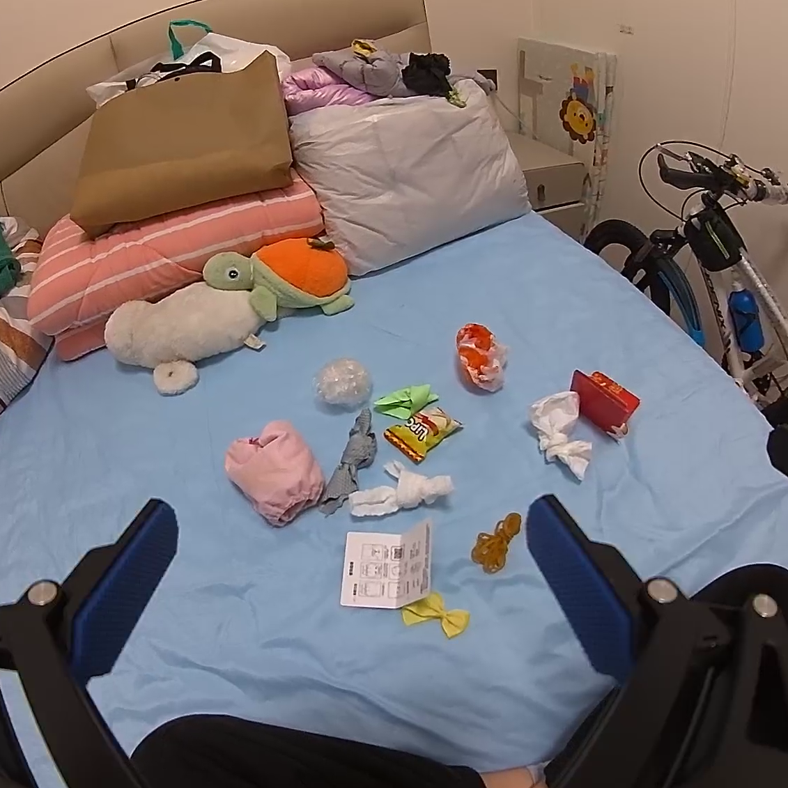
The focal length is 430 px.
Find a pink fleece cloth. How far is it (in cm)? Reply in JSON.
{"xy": [275, 469], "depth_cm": 47.2}
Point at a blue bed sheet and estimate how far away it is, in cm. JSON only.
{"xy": [244, 630], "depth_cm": 40.8}
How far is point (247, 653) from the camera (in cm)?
38.8
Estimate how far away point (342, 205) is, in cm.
72.8
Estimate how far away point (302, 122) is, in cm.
70.7
